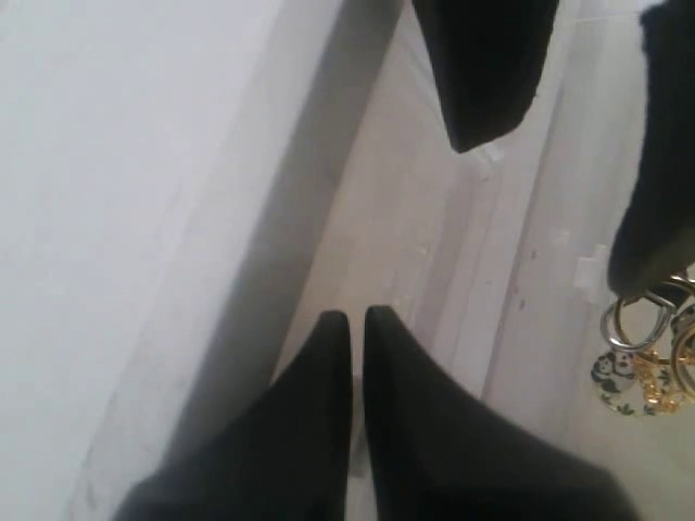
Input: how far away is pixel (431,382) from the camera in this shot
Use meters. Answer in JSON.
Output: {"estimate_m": 0.081}
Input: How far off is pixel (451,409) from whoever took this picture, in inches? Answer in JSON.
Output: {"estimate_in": 2.9}
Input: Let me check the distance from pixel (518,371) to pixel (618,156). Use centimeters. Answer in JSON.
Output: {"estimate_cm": 13.3}
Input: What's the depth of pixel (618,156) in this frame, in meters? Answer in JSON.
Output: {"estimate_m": 0.297}
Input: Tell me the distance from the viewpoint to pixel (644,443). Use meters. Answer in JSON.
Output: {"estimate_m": 0.254}
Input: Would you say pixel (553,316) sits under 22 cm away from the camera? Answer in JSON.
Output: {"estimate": false}
